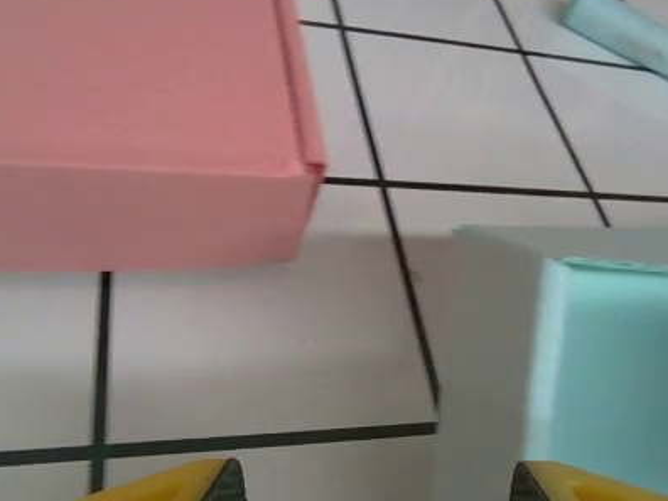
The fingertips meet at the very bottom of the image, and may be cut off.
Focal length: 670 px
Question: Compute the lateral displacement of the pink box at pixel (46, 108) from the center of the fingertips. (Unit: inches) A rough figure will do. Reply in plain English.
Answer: The lateral move that lines the hand up with the pink box at pixel (46, 108) is 4 inches left.

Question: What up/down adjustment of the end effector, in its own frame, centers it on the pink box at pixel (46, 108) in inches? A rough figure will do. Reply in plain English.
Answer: In the gripper frame, the vertical correction needed to align with the pink box at pixel (46, 108) is 1 inch up.

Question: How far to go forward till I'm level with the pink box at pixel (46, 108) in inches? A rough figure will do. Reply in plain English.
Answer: Along the tool axis, the pink box at pixel (46, 108) sits beyond the tool tip by 4 inches.

